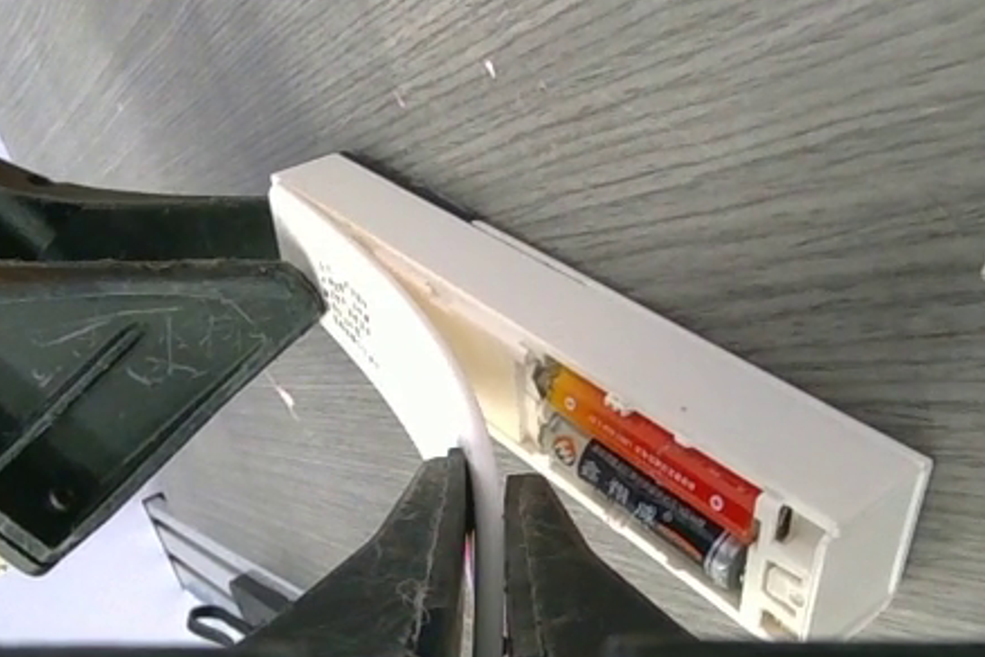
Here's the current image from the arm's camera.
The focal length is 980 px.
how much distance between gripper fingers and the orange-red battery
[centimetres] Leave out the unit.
3.2
